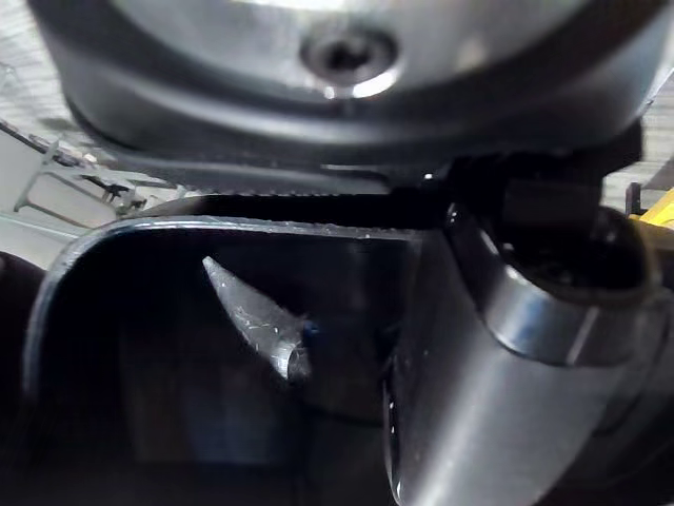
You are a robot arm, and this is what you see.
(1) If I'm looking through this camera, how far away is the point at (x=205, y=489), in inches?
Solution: 4.5 in.
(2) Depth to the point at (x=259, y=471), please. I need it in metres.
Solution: 0.124 m.
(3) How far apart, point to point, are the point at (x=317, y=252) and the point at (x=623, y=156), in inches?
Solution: 3.2 in.
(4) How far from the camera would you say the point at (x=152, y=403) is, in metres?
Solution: 0.110 m.
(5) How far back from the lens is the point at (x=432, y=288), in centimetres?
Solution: 6.4 cm.
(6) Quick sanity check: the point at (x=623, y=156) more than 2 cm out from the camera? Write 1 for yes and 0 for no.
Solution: 1
